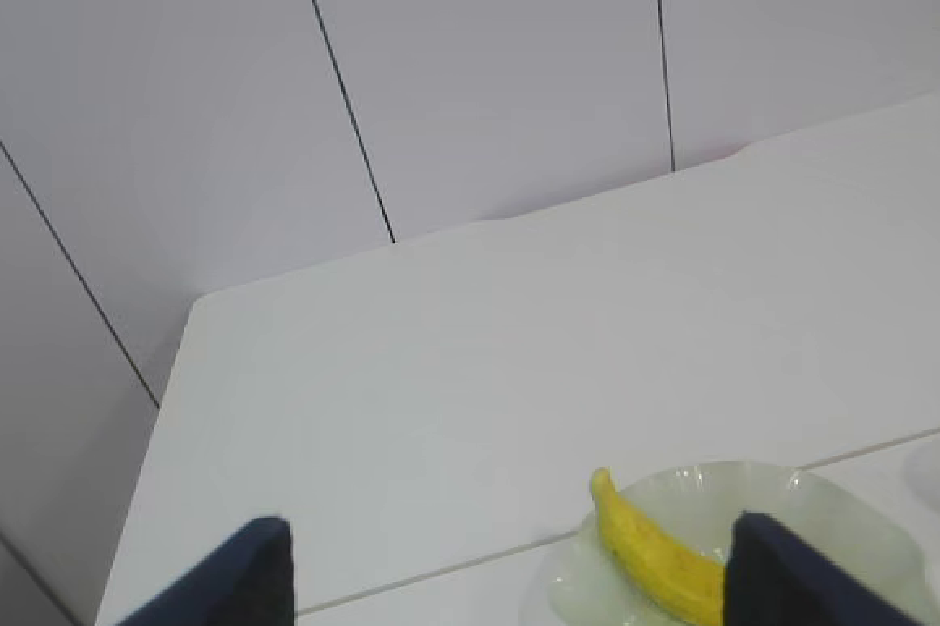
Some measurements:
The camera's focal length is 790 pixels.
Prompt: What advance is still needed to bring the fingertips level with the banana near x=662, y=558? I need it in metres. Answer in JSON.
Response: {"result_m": 0.337}

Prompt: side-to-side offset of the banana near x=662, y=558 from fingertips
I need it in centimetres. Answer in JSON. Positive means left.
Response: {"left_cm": -10.5}

